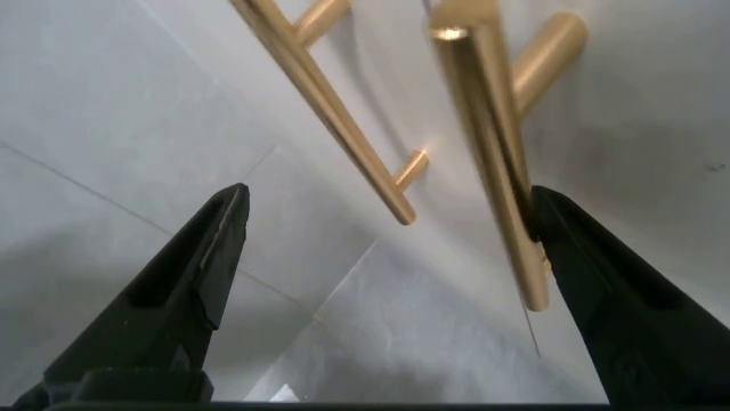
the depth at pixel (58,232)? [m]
0.535
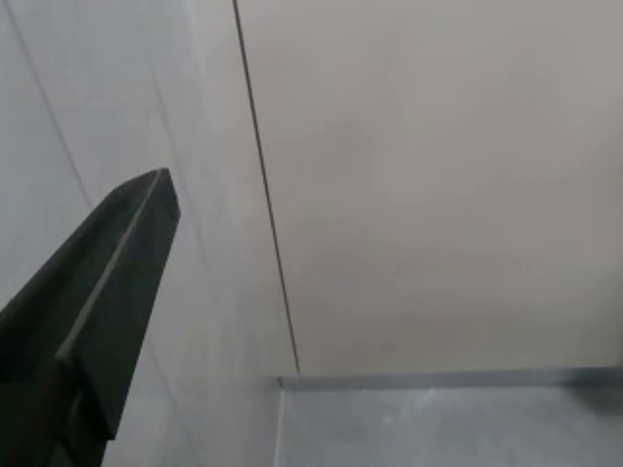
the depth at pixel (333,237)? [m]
0.580
